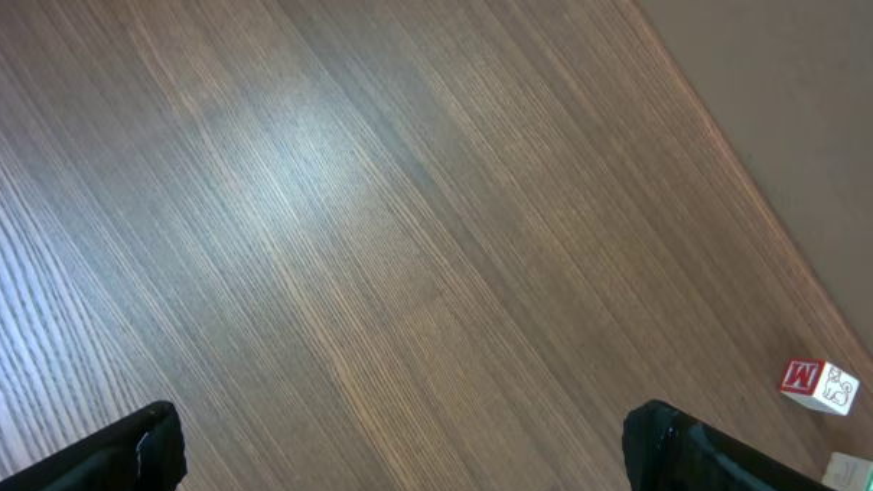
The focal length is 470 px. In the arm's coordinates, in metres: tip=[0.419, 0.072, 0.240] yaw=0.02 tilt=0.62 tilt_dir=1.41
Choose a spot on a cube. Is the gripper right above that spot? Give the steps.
Cube: at (817, 383)
Where the gripper would land: (366, 359)
Gap right in the picture ~ 0.337 m
Gap up in the picture ~ -0.016 m
Picture right, in the arm's axes = (cos(yaw), sin(yaw)) = (cos(0.02), sin(0.02)) = (1.000, 0.020)
Picture up, in the arm's axes = (-sin(yaw), cos(yaw)) = (-0.020, 1.000)
Move = gap right * picture right + gap up * picture up = 0.337 * (1.000, 0.020) + (-0.016) * (-0.020, 1.000) = (0.337, -0.009) m
New position = tip + move = (0.419, 0.072) + (0.337, -0.009) = (0.756, 0.063) m
Length of the move = sqrt(0.337**2 + (-0.009)**2) = 0.337 m
Lined up (within 0.02 m)? 0.337 >= 0.02, so no
